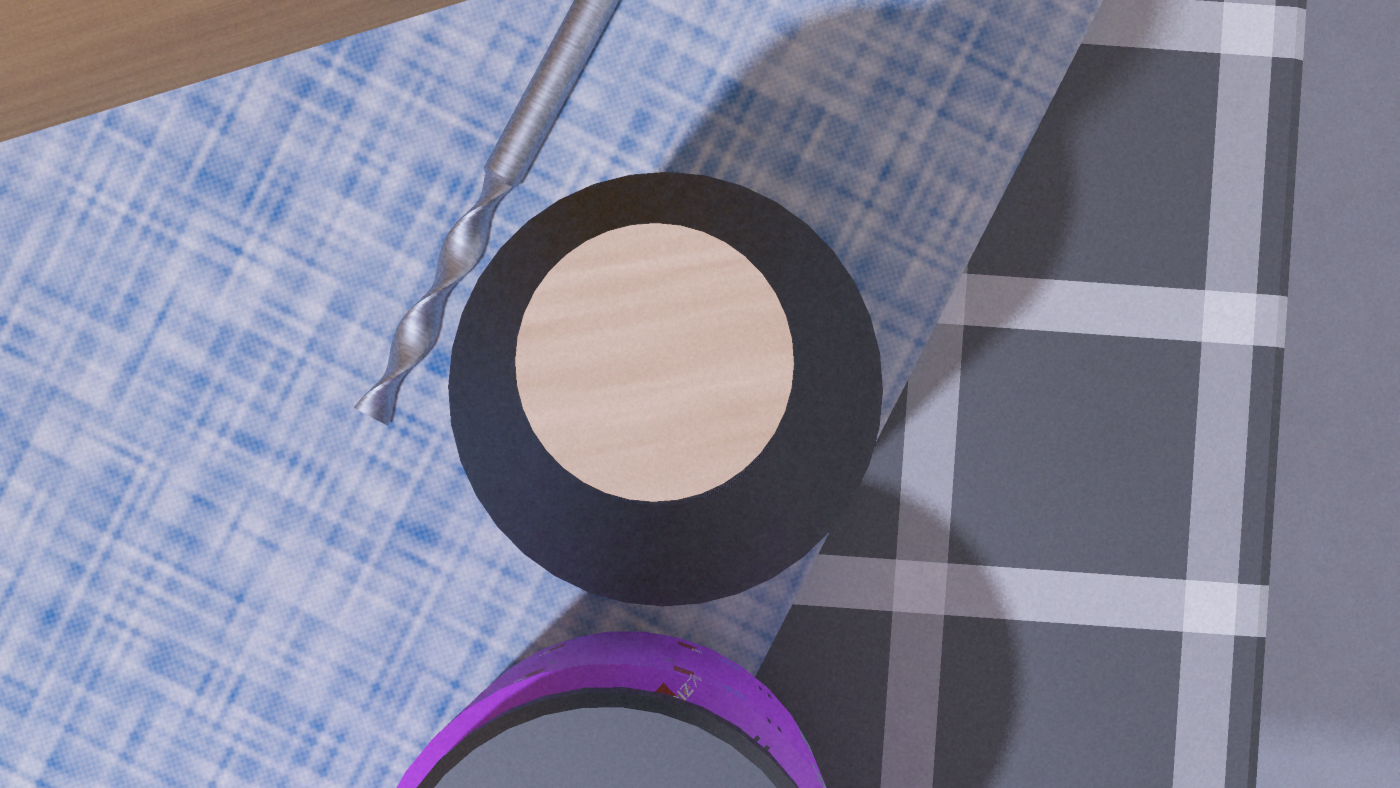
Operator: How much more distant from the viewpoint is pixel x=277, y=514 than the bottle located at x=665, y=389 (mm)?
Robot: 231mm
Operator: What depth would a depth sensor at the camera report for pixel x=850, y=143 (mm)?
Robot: 564mm
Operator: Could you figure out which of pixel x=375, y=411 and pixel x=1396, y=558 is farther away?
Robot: Pixel x=1396, y=558
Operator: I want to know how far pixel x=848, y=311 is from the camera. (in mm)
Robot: 416mm
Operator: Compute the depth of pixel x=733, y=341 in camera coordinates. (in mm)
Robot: 331mm
